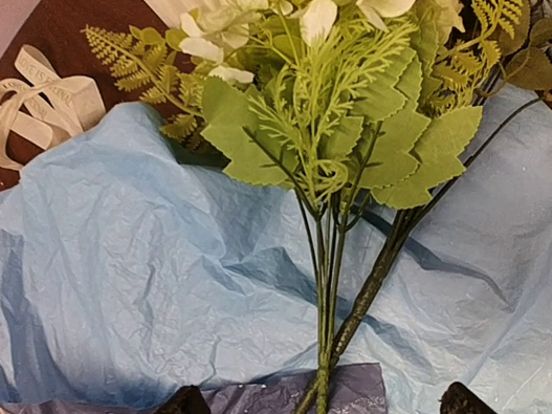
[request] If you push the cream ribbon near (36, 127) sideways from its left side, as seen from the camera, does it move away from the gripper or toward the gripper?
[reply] Toward the gripper
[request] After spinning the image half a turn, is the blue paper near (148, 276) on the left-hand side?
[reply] No
